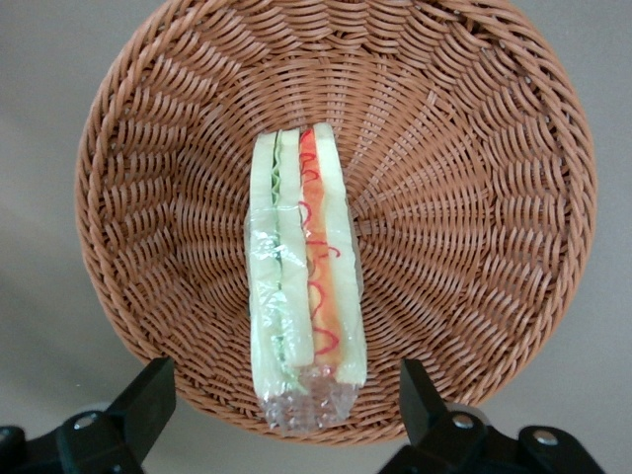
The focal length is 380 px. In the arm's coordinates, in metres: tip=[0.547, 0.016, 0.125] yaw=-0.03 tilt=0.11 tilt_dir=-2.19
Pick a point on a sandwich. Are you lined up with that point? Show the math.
Sandwich: pixel (301, 285)
Going straight down, the gripper lands at: (290, 364)
Error right in the image ≈ 0.004 m
Error up in the image ≈ 0.029 m
Image right, in the arm's axes = (cos(yaw), sin(yaw)) = (cos(-0.03), sin(-0.03)) = (1.000, -0.030)
Image up, in the arm's axes = (-sin(yaw), cos(yaw)) = (0.030, 1.000)
Move = error right * image right + error up * image up = 0.004 * (1.000, -0.030) + 0.029 * (0.030, 1.000) = (0.005, 0.029) m
Goal = tip + move = (0.547, 0.016) + (0.005, 0.029) = (0.552, 0.045) m
Length of the move = sqrt(0.005^2 + 0.029^2) = 0.029 m
Lined up (within 0.02 m)? 0.029 >= 0.02, so no
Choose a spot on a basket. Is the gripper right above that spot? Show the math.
Basket: pixel (473, 198)
Going straight down, the gripper lands at: (290, 364)
Error right in the image ≈ 0.109 m
Error up in the image ≈ 0.053 m
Image right, in the arm's axes = (cos(yaw), sin(yaw)) = (cos(-0.03), sin(-0.03)) = (1.000, -0.030)
Image up, in the arm's axes = (-sin(yaw), cos(yaw)) = (0.030, 1.000)
Move = error right * image right + error up * image up = 0.109 * (1.000, -0.030) + 0.053 * (0.030, 1.000) = (0.111, 0.050) m
Goal = tip + move = (0.547, 0.016) + (0.111, 0.050) = (0.658, 0.066) m
Length of the move = sqrt(0.111^2 + 0.050^2) = 0.122 m
Lined up (within 0.02 m)? 0.122 >= 0.02, so no
